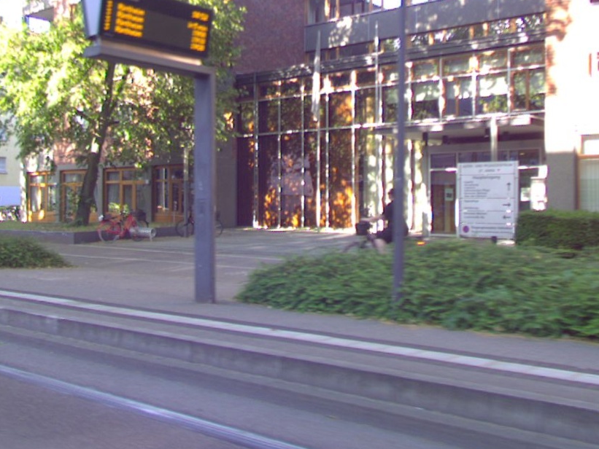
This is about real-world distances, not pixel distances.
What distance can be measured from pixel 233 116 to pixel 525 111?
14.3 metres

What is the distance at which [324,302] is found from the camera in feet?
27.3

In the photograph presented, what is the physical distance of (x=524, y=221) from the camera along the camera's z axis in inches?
664

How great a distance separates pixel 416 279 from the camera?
320 inches

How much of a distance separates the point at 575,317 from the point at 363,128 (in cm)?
2461

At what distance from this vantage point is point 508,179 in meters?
18.1

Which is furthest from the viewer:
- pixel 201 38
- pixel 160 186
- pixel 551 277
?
pixel 160 186

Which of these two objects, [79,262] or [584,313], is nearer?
[584,313]

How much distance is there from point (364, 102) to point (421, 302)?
103ft

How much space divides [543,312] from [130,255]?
50.0 feet

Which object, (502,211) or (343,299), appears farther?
(502,211)

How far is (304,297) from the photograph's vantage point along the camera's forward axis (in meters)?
8.55

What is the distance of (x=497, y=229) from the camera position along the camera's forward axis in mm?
18231

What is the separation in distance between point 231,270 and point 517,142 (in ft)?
41.8

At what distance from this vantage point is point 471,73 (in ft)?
92.0

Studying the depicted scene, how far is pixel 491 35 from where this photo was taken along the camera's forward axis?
2825 cm

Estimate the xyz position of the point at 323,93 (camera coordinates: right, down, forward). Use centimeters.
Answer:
(106, -566, 3217)

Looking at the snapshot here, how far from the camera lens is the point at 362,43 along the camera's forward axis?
3741 centimetres

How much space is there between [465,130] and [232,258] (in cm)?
890

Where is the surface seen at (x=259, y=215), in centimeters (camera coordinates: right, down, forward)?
(-194, -44, 3486)

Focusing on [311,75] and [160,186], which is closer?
[311,75]

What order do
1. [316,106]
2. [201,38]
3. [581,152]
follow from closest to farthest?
1. [201,38]
2. [581,152]
3. [316,106]

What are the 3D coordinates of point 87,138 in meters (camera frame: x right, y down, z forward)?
(-10.34, -4.06, 34.75)
